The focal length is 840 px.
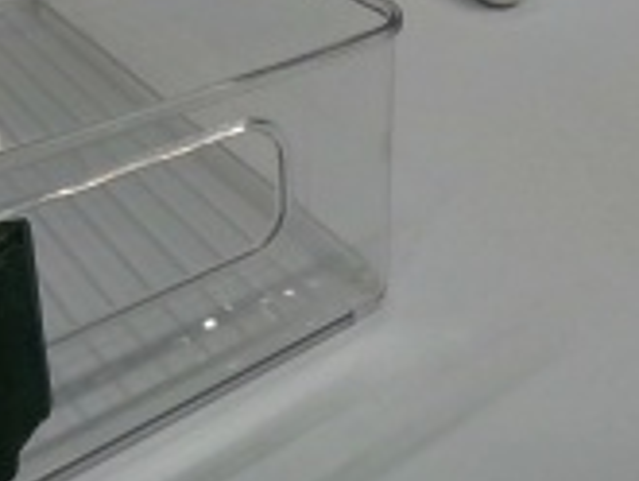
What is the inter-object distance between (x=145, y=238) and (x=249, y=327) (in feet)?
0.180

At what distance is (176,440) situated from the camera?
18.8 cm

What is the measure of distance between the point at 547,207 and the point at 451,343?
0.218ft

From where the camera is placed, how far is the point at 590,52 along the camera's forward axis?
33.0 centimetres

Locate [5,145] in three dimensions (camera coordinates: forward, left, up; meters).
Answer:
(0.283, 0.102, 0.031)

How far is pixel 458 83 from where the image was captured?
312 millimetres

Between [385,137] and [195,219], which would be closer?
[385,137]

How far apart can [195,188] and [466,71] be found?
0.397 ft

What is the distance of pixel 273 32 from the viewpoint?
0.706 feet

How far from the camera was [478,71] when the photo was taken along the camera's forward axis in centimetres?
31.9

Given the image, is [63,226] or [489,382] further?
[63,226]

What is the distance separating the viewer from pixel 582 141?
27.9 centimetres

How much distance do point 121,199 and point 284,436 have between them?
0.103 meters

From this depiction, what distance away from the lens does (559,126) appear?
28.6 centimetres

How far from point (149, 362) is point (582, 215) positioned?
13.3 centimetres

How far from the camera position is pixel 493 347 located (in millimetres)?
206

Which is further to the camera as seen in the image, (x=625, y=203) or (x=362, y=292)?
(x=625, y=203)

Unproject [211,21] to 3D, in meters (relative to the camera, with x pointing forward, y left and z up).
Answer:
(0.243, 0.031, 0.063)

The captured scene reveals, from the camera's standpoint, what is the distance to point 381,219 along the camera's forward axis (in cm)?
19.9

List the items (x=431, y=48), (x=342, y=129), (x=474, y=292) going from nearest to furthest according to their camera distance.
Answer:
(x=342, y=129)
(x=474, y=292)
(x=431, y=48)

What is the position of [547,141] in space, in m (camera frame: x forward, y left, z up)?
(0.279, -0.077, 0.033)

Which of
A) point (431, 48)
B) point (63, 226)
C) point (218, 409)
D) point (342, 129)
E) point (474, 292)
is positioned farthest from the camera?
point (431, 48)

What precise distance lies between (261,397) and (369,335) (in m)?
0.032
